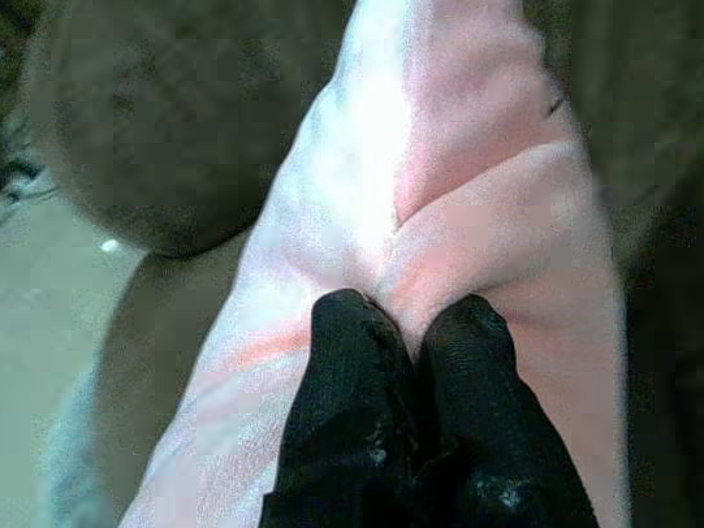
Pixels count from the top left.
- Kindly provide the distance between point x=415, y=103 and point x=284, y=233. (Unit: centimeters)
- About 4.9 cm.
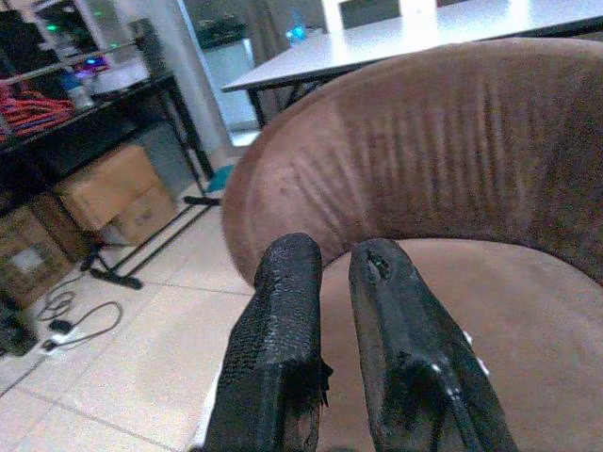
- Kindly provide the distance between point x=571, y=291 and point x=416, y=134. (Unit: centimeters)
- About 39.3 cm.
